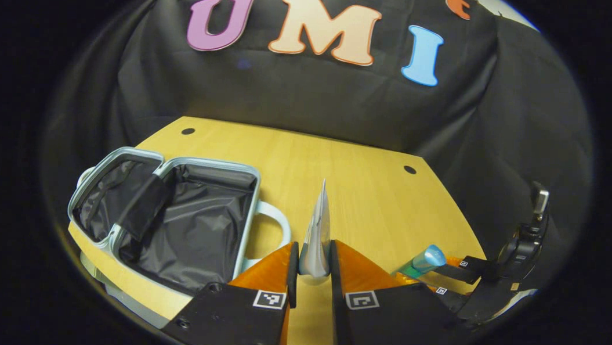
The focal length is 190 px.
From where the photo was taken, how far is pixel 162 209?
294 mm

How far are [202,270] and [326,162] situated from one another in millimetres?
473

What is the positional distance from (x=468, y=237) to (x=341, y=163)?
500mm

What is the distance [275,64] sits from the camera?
0.515m

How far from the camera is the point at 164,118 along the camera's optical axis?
2.158 ft

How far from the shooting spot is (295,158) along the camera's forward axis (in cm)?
56.9

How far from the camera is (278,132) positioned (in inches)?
27.63

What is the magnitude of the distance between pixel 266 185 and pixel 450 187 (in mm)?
787

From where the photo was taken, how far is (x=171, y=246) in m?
0.244

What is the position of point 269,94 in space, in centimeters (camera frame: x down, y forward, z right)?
(-31.5, 60.4, -13.5)

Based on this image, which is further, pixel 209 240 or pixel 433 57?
pixel 433 57

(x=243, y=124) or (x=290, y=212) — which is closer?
(x=290, y=212)

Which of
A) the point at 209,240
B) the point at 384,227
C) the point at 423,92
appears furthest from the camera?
the point at 423,92

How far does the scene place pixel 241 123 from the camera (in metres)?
0.709

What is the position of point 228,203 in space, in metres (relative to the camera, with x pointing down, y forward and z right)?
(0.074, 0.360, -0.161)

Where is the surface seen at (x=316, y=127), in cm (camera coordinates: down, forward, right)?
(-20.0, 70.9, 4.0)

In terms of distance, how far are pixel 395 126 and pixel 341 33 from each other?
1.502 ft

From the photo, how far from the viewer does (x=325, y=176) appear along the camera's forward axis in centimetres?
51.9

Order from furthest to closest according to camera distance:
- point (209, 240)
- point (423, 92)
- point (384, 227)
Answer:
point (423, 92)
point (384, 227)
point (209, 240)

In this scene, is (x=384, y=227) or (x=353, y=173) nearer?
(x=384, y=227)

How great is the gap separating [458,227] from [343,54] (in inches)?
28.32

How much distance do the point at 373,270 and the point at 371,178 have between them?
0.487 metres

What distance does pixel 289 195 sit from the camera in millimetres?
435
